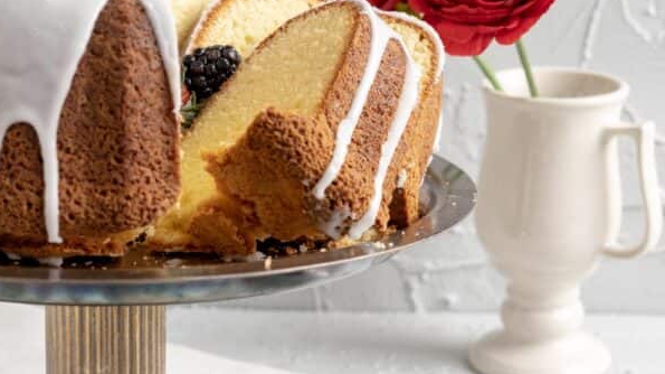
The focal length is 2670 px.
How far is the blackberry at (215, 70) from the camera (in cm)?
103.3
